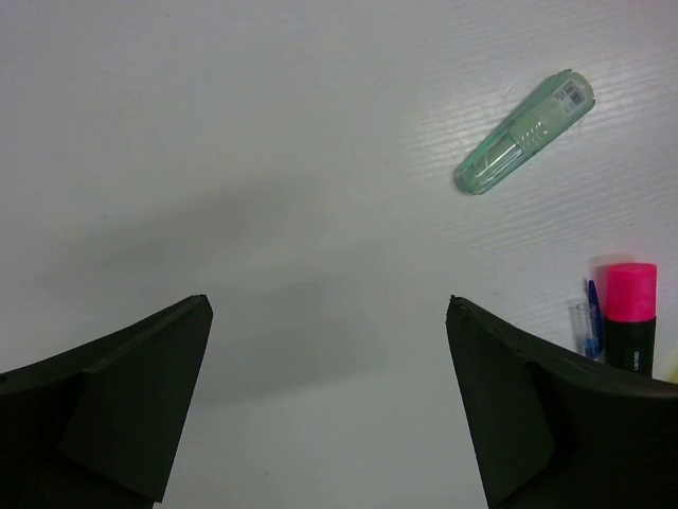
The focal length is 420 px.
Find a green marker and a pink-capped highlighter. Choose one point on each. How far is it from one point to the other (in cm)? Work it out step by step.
Green marker: at (564, 98), depth ≈ 22.6 cm
Pink-capped highlighter: at (631, 281), depth ≈ 24.1 cm
Difference across the image ≈ 11.2 cm
Depth difference = 24.1 − 22.6 = 1.5 cm
Straight-line distance = √(difference across the image² + depth difference²) = √(11.2² + 1.5²) = 11.3 cm
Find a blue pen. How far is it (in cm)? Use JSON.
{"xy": [594, 301], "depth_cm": 25.5}
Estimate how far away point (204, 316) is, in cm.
14.9
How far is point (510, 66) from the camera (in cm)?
23.6
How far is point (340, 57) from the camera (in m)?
0.240
